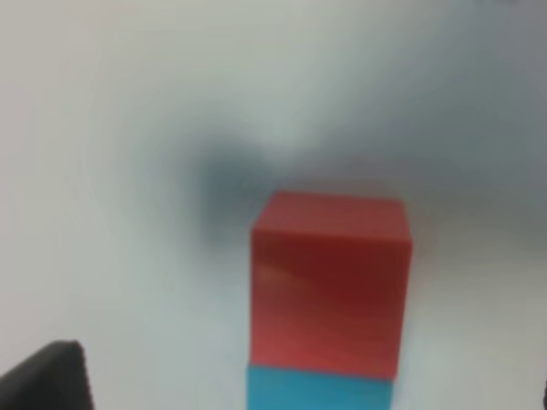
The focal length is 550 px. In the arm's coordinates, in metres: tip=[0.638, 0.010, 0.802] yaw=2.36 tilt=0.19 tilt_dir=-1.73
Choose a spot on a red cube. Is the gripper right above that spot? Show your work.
Red cube: pixel (331, 275)
Spot straight below the gripper: (320, 308)
Error right in the image ≈ 0.003 m
Error up in the image ≈ 0.010 m
Image right, in the arm's axes = (cos(yaw), sin(yaw)) = (cos(2.36), sin(2.36)) = (-0.710, 0.704)
Image up, in the arm's axes = (-sin(yaw), cos(yaw)) = (-0.704, -0.710)
Move = error right * image right + error up * image up = 0.003 * (-0.710, 0.704) + 0.010 * (-0.704, -0.710) = (-0.009, -0.005) m
Goal = tip + move = (0.638, 0.010) + (-0.009, -0.005) = (0.629, 0.005) m
Length of the move = sqrt((-0.009)^2 + (-0.005)^2) = 0.010 m
Lined up (within 0.02 m)? 0.010 < 0.02, so yes
